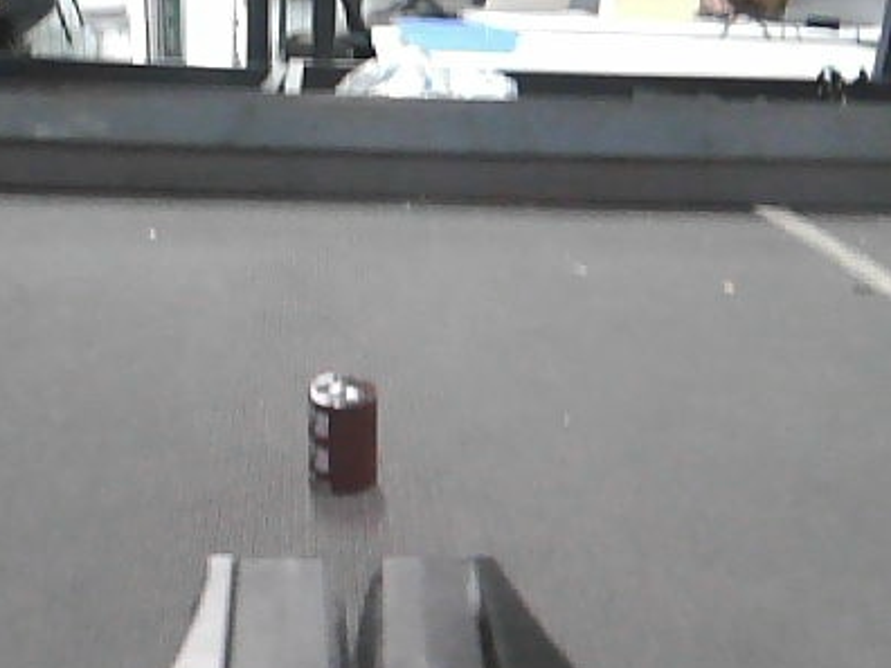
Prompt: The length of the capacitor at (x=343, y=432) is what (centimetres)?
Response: 4.8 centimetres

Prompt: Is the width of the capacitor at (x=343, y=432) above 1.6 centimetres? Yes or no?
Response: yes

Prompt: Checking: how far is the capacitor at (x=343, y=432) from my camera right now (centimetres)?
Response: 44.5 centimetres

